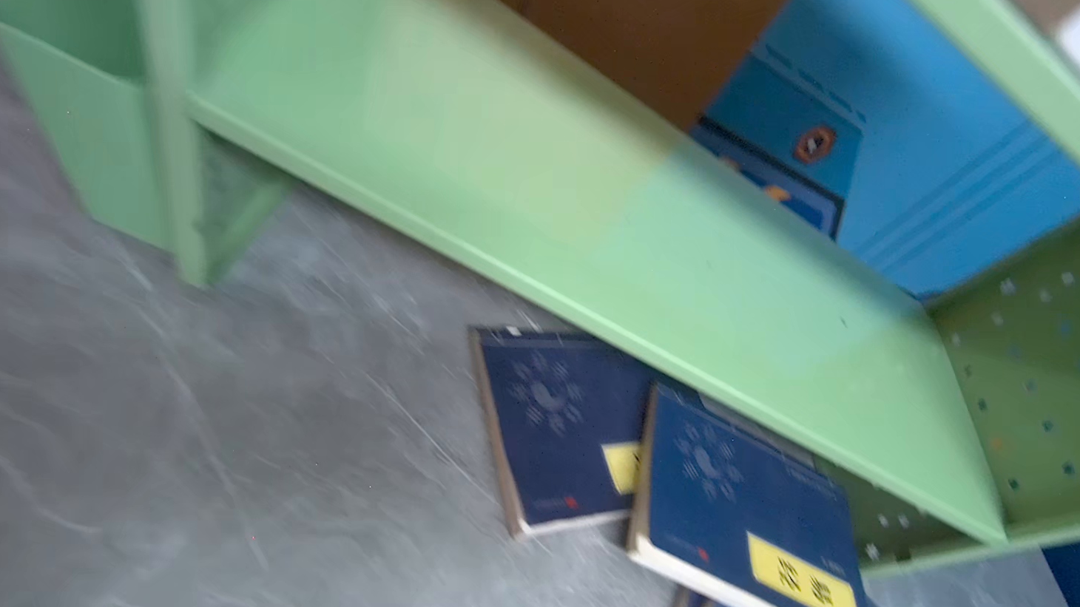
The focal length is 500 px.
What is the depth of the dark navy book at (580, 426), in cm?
34.4
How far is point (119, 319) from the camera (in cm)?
24.7
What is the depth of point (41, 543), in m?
0.199
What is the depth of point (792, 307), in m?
0.317
